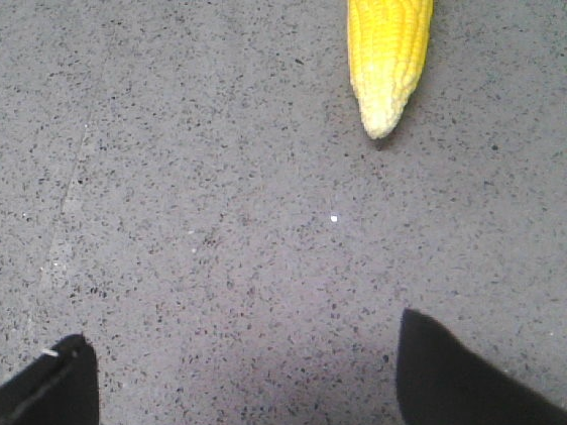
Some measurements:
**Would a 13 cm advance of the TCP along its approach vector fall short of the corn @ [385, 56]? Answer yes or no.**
Yes.

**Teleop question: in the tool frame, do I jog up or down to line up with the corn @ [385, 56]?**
Up.

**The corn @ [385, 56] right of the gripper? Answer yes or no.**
Yes.

